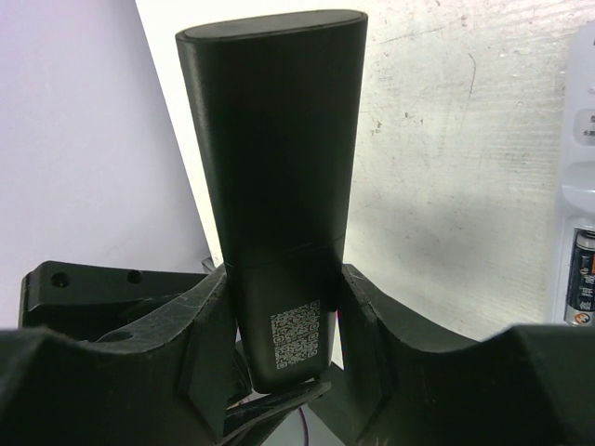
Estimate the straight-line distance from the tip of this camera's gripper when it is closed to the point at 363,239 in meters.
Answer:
0.152

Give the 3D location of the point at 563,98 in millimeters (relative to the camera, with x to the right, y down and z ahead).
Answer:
(109, -50, 146)

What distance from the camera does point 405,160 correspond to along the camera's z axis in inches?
8.90

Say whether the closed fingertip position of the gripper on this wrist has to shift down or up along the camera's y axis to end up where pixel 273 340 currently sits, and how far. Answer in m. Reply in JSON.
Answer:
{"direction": "down", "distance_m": 0.025}

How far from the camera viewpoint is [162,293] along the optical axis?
187mm

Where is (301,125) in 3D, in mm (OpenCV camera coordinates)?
(1, -23, 86)

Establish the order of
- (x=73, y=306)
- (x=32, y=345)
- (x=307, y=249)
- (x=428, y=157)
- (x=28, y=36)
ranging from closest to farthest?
(x=32, y=345)
(x=307, y=249)
(x=73, y=306)
(x=428, y=157)
(x=28, y=36)

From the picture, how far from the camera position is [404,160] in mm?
227

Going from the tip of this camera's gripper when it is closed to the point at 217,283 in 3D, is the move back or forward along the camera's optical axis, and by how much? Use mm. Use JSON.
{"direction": "back", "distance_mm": 37}

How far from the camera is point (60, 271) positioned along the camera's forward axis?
0.167 m

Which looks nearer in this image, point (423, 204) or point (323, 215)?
point (323, 215)

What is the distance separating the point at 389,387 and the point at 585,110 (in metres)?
0.121

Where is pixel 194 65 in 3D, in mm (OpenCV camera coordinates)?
(-19, -30, 70)

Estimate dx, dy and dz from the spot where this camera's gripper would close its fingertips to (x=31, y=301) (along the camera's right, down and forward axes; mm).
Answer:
(-111, 16, 7)

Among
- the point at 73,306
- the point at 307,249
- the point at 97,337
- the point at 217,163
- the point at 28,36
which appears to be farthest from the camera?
the point at 28,36

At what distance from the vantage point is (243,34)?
0.067 m

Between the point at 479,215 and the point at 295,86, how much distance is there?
0.514ft

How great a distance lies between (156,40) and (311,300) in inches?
21.49

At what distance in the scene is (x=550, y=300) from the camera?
164 mm

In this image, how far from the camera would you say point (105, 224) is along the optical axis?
2.144 ft

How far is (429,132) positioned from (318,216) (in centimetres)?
12.9

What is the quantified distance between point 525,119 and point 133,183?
2.109ft

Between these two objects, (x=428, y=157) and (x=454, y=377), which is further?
(x=428, y=157)

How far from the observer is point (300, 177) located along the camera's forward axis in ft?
0.315

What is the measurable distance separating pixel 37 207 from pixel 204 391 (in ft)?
2.119

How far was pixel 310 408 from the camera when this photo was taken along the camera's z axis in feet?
1.730

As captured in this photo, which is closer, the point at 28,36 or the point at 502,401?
the point at 502,401
